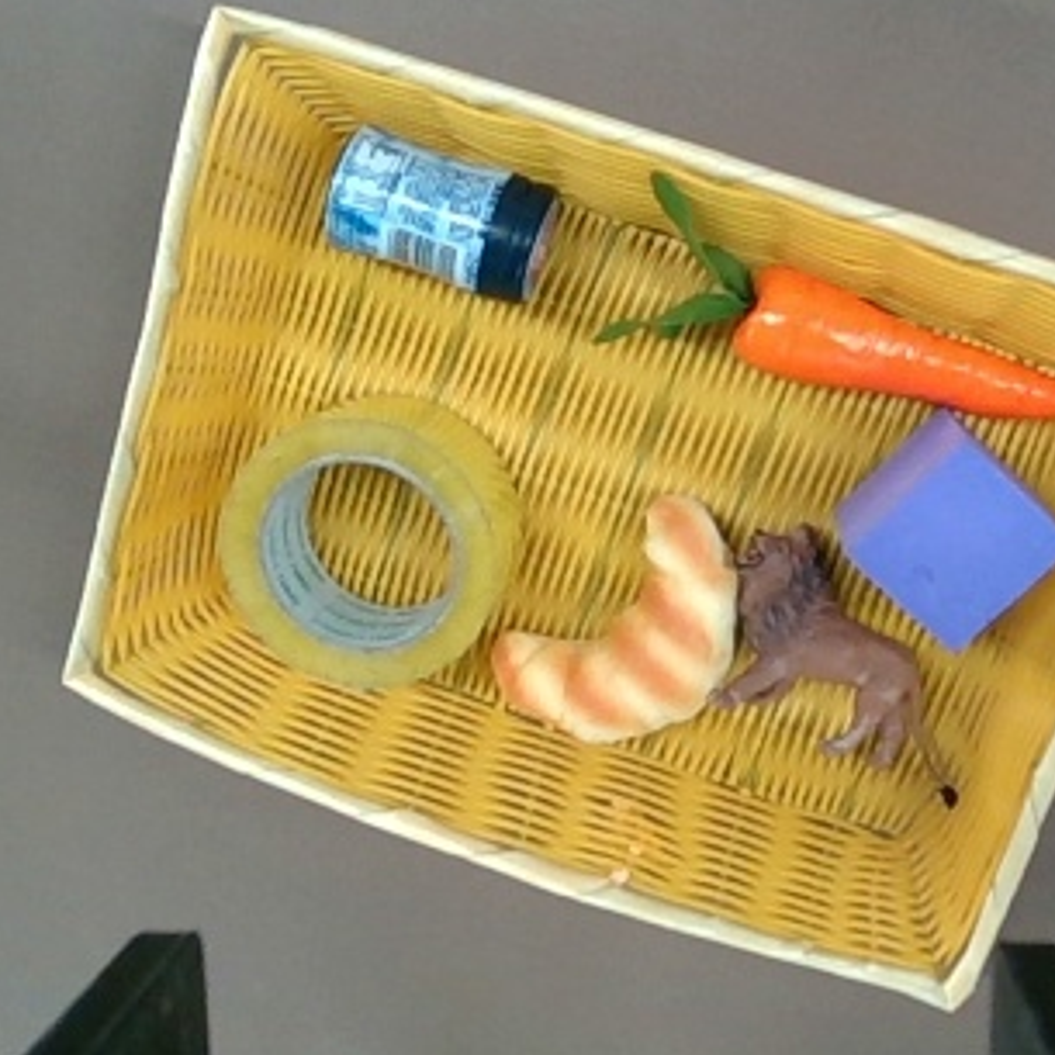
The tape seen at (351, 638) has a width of 120 millimeters.
